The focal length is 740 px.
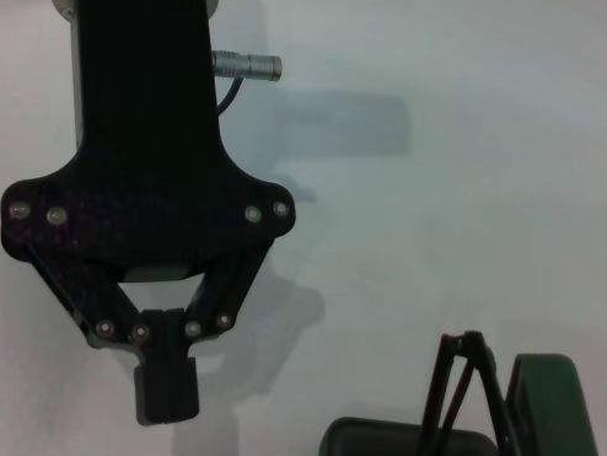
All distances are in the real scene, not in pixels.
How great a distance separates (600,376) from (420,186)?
5.22 inches

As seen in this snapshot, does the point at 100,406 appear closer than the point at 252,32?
Yes

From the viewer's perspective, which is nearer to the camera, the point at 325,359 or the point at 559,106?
the point at 325,359

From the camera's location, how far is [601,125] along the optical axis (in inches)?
18.59

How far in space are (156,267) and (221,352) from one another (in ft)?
0.359

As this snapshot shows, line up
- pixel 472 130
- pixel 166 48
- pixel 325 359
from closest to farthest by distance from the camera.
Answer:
1. pixel 166 48
2. pixel 325 359
3. pixel 472 130

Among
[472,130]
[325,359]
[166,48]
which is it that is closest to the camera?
[166,48]

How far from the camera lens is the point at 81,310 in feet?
0.692

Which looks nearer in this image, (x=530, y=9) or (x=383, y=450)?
(x=383, y=450)

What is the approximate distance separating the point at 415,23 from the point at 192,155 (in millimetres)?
307

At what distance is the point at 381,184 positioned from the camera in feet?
1.318

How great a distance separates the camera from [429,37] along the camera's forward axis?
494mm

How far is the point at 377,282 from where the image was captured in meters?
0.361

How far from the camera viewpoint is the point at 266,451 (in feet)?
0.983

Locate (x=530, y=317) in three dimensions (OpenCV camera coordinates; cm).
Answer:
(11.2, 4.4, 36.7)

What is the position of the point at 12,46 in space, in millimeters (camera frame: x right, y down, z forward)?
(-155, -98, 407)

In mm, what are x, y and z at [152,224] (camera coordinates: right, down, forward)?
(-45, -1, 223)

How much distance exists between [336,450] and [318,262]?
0.101 metres

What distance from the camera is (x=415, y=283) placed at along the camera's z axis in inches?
14.40

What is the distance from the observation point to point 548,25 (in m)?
0.532

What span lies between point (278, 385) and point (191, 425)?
0.131ft

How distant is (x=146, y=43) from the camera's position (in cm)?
25.2
